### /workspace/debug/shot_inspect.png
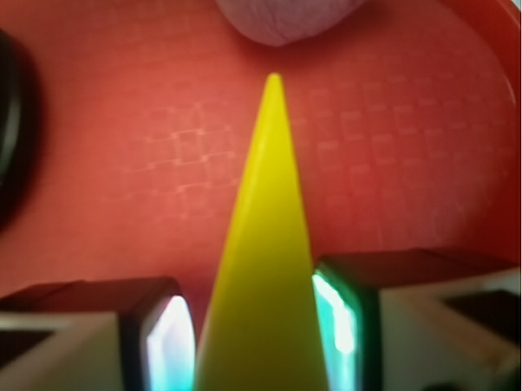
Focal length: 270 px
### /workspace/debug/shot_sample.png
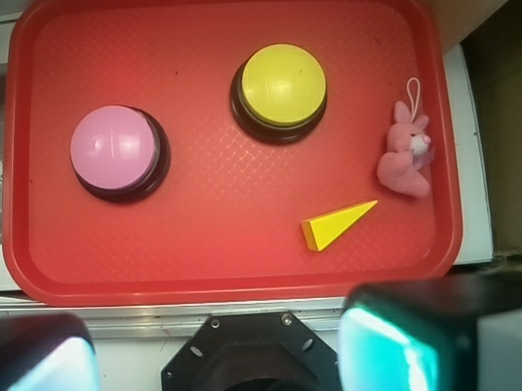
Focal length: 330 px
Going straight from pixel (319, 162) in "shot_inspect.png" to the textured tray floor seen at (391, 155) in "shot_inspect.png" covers 2.2 centimeters.
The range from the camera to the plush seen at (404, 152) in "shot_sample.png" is 29.2 centimeters.
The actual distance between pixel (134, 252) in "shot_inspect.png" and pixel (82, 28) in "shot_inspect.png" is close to 7.9 centimeters.
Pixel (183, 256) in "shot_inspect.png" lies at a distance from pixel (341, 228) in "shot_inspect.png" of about 4.7 centimeters.
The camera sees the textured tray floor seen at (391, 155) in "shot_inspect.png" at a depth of 7.9 centimeters.
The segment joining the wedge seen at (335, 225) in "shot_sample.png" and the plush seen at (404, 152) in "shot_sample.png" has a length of 8.6 centimeters.
